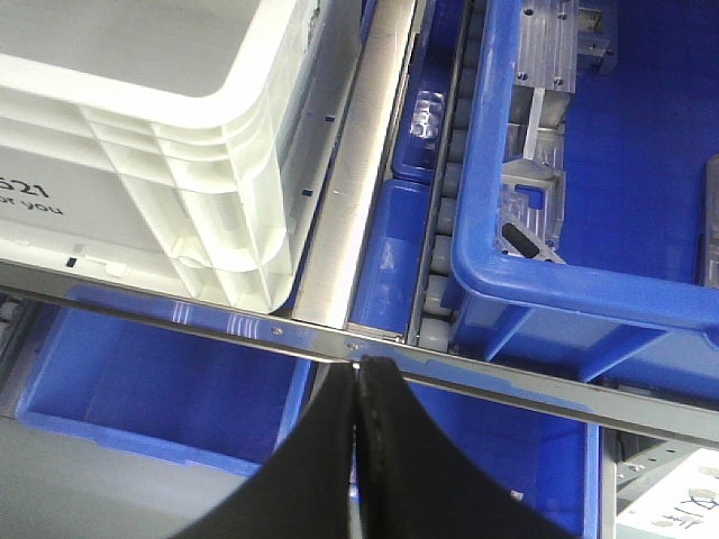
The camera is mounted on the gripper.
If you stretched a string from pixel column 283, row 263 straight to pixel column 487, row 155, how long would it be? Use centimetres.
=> Approximately 15.2 centimetres.
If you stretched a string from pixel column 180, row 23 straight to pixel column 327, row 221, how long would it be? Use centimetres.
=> Approximately 25.5 centimetres.
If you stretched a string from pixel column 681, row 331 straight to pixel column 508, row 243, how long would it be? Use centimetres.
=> Approximately 10.9 centimetres.
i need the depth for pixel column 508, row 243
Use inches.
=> Roughly 13.4 inches.
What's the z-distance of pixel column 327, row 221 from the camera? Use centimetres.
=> I'd say 41.8 centimetres.
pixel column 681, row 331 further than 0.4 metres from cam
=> No.
